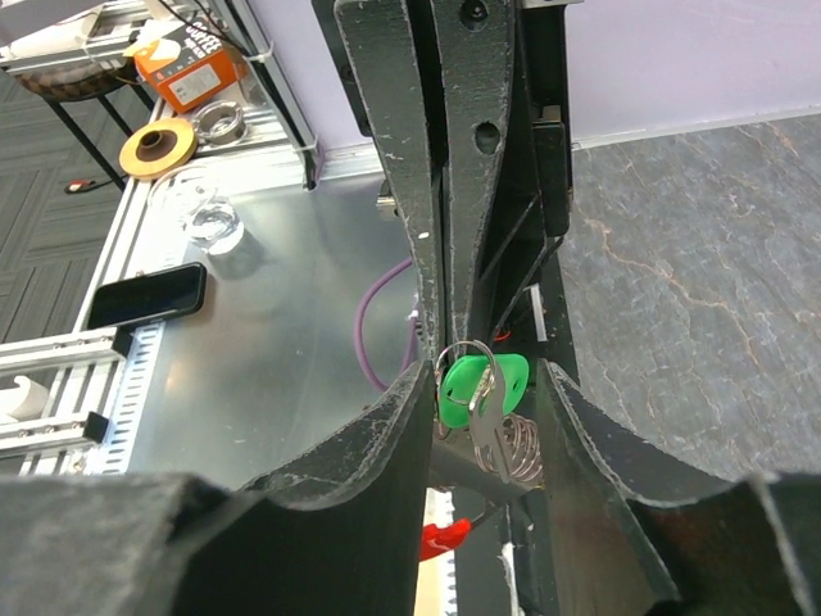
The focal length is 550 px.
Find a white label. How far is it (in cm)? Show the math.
Position in the image: (200, 80)
Endpoints: (176, 96), (215, 71)
Size in pixels = sqrt((215 - 176)**2 + (96 - 71)**2) = 46 px
Real size ~ 7.3 cm
Depth = focal length * real size / size in pixels = 550 * 7.3 / 46 = 87.3 cm
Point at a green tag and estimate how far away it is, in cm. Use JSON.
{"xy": [465, 372], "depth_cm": 16.2}
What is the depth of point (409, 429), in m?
0.104
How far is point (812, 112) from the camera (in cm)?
74.9
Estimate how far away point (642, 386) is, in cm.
57.2
